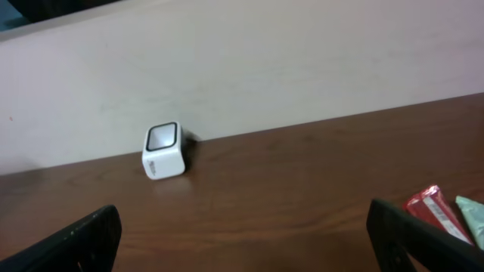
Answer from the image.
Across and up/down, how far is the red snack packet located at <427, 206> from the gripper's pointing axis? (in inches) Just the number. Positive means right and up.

+9.1, -5.3

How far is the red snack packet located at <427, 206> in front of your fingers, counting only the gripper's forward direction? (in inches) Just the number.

6.6

